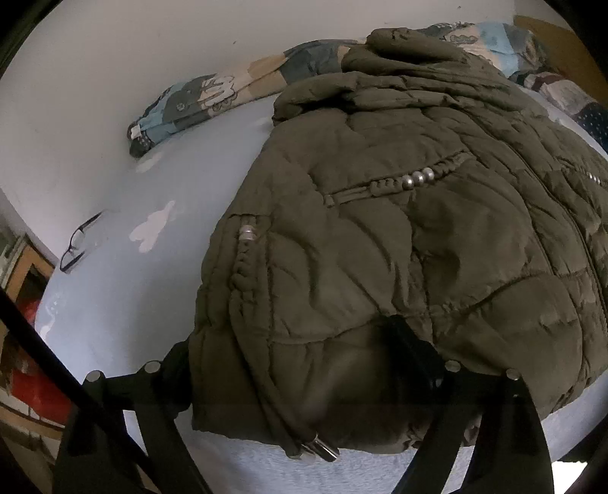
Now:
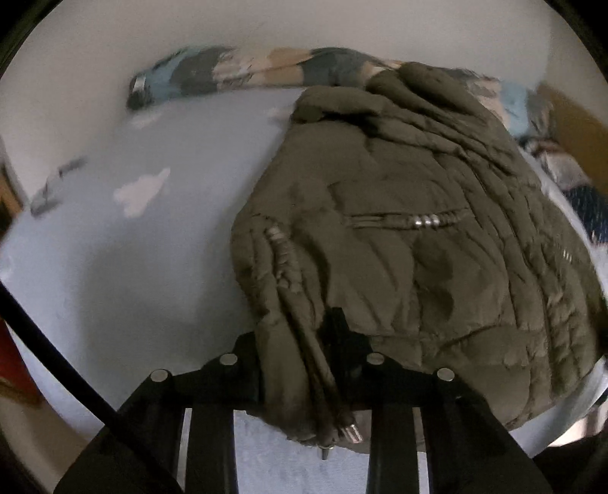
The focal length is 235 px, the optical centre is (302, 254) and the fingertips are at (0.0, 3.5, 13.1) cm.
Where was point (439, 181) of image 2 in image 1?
[429, 133]
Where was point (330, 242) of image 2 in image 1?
[311, 225]
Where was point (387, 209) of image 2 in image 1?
[372, 176]
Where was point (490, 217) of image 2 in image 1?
[494, 155]
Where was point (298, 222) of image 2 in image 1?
[276, 211]
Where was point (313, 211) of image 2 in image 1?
[292, 197]
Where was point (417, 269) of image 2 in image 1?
[416, 234]
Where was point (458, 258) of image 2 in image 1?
[460, 208]
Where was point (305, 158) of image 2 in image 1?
[283, 151]
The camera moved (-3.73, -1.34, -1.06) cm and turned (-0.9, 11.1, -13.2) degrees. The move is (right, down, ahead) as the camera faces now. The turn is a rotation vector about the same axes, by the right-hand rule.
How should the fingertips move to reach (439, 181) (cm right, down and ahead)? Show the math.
Match in image 1: (429, 133)
Lens distortion: too large to triangulate
Estimated depth ≈ 20.8 cm
Right of the camera ≈ 14.4 cm
Down from the camera ≈ -7.7 cm
Offset = (right, down, depth) − fingertips = (14.4, -7.7, 20.8) − (0.0, 3.5, 13.1) = (14.4, -11.2, 7.7) cm
Would closing now pinch that exact spot? no
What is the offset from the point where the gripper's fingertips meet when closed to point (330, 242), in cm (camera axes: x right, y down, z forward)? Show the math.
Match in image 1: (311, 225)
Lens distortion: small
With the camera's turn undone = (311, 225) rotated by (0.9, -11.1, 13.2) degrees = (272, 219)
Disparity in x = 272 − 330 = -58 px
Pixels from centre = 272 − 302 = -30 px
Depth = (focal length × move right − pixels from centre × move ahead) / disparity = (235 × (-3.73) − (-30) × (-1.06)) / (-58) = (-876.55 − 31.8) / (-58) = -908.35 / (-58) = 15.7 cm
Right of the camera = (x − centre x) × depth / focal length = (330 − 302) × 15.7 / 235 = 1.9 cm
Down from the camera = (y − centre y) × depth / focal length = (242 − 254) × 15.7 / 235 = -0.8 cm
Offset = (right, down, depth) − fingertips = (1.9, -0.8, 15.7) − (0.0, 3.5, 13.1) = (1.9, -4.3, 2.6) cm
Would closing now pinch that exact spot? no
